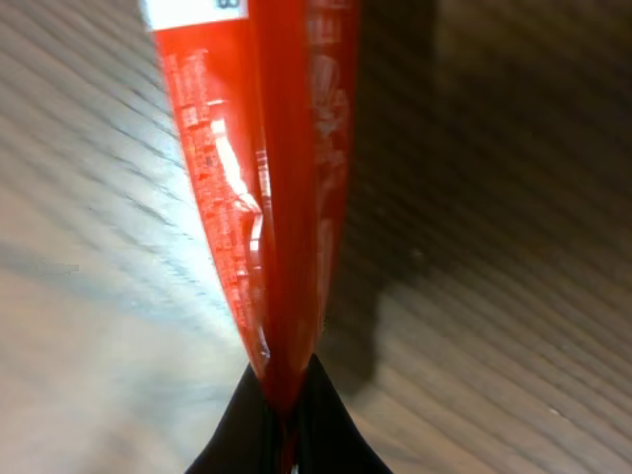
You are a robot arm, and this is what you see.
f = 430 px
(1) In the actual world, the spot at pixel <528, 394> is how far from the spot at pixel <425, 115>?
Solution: approximately 7.8 cm
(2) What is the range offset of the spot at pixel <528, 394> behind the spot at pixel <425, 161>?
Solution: approximately 2.4 cm
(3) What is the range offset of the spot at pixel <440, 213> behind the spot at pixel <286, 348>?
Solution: approximately 2.0 cm
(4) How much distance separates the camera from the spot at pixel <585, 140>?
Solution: approximately 8.7 cm
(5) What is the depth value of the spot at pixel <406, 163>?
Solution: approximately 9.3 cm
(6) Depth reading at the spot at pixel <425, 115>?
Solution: approximately 8.8 cm
